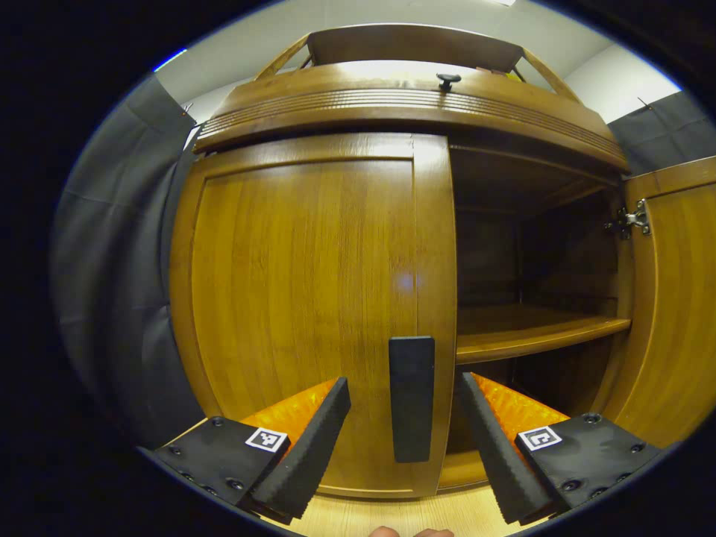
Operator: Please report the distance between the lens and pixel (x=442, y=106).
(a) 0.150 metres (b) 0.071 metres
Robot: (a)
Operator: Estimate the camera's range to pixel (x=476, y=286).
(a) 0.949 metres (b) 0.472 metres (c) 0.234 metres (d) 1.908 metres
Robot: (b)
Operator: What's the z-distance of the wooden shoe cabinet @ (x=412, y=104) from the camera?
(a) 0.296 metres (b) 0.154 metres
Robot: (b)
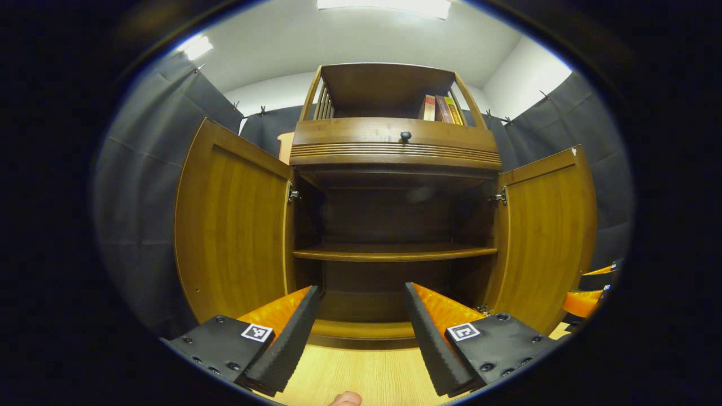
Operator: Please report the distance between the lens and pixel (x=378, y=329).
(a) 0.083 metres (b) 0.253 metres (c) 0.444 metres (d) 0.145 metres
Robot: (c)
Operator: Estimate the camera's range to the brown wooden shoe cabinet @ (x=395, y=152).
(a) 0.767 metres (b) 0.410 metres (c) 0.219 metres
Robot: (b)
Operator: What's the z-distance of pixel (x=388, y=81) from the camera?
(a) 0.639 metres (b) 0.308 metres
Robot: (a)
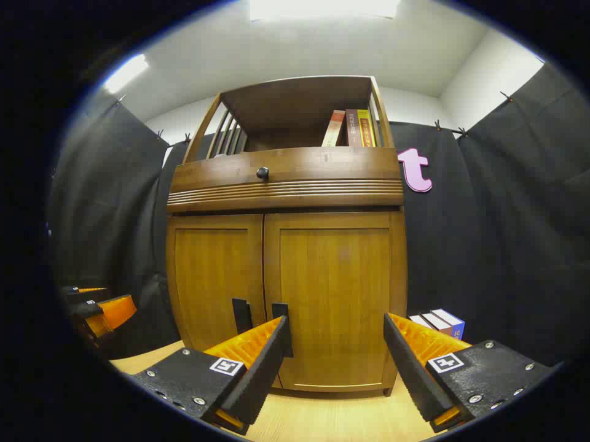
Operator: Please report the distance between the lens and the small dark knob @ (x=262, y=174).
(a) 0.404 metres (b) 0.272 metres (c) 0.183 metres (d) 0.124 metres
Robot: (a)
Operator: Estimate the camera's range to pixel (x=247, y=235).
(a) 0.248 metres (b) 0.412 metres
Robot: (b)
Operator: What's the z-distance of pixel (x=400, y=102) from the camera?
(a) 1.023 metres (b) 1.495 metres
Robot: (b)
